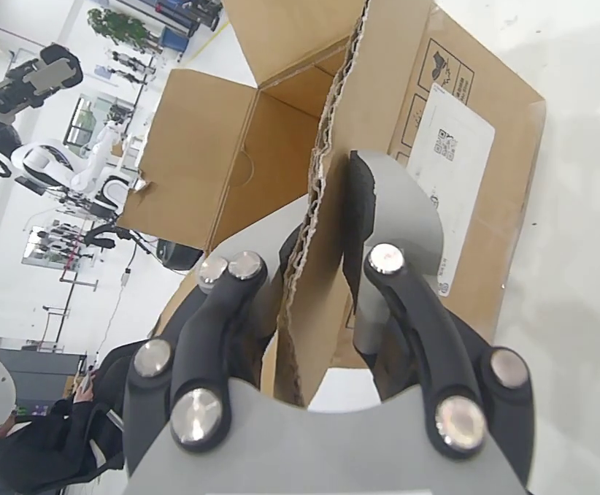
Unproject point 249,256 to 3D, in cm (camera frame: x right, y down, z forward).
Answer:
(-1.3, 0.2, 9.2)

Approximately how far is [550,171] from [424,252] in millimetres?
245

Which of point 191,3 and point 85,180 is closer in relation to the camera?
point 85,180

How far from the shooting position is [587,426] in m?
0.225

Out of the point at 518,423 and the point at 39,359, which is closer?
the point at 518,423

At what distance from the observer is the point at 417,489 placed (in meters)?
0.055

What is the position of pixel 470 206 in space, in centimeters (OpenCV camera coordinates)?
(11.6, -2.7, 23.1)

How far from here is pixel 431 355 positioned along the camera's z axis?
0.069 metres

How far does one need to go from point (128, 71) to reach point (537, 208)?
5.942 m

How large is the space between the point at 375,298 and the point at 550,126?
28.4 centimetres

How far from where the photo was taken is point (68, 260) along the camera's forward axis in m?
4.966

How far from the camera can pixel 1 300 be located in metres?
4.842

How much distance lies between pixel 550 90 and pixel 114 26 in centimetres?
581.3

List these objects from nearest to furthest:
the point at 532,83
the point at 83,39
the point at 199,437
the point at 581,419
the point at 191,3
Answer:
the point at 199,437 → the point at 581,419 → the point at 532,83 → the point at 191,3 → the point at 83,39

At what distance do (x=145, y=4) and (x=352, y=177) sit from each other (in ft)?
18.091

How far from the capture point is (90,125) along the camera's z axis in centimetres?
493.3

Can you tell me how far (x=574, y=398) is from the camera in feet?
0.768

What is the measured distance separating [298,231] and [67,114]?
6.090 meters

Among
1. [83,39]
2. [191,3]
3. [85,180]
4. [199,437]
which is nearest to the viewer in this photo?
[199,437]

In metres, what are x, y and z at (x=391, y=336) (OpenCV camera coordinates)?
(0.021, 0.021, 0.085)

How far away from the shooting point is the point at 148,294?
3.537 metres

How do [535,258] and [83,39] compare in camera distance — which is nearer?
[535,258]

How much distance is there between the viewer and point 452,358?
6.9 centimetres
